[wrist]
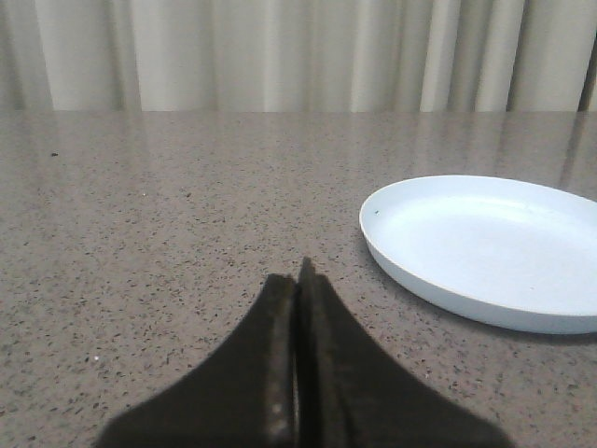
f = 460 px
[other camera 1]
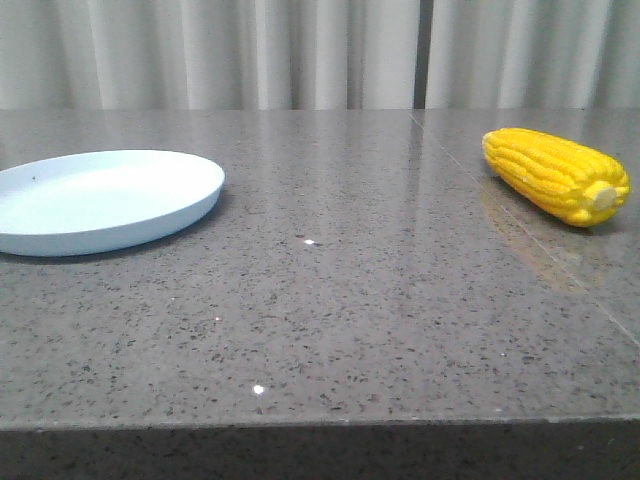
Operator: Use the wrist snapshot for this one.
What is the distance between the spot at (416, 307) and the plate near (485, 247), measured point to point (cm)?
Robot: 9.3
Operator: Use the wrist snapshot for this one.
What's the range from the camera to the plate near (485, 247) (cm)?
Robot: 31.7
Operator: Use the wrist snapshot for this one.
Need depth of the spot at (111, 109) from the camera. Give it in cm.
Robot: 70.1
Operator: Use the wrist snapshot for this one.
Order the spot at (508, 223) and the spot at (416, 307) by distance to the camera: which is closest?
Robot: spot at (416, 307)
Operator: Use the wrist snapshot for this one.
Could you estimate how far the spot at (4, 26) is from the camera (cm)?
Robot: 65.2
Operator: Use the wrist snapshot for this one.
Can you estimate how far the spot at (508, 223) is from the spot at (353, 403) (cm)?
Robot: 32.8
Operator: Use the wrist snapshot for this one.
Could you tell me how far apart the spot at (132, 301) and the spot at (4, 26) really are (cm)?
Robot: 59.7
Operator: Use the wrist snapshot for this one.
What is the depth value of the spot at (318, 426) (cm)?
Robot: 7.6
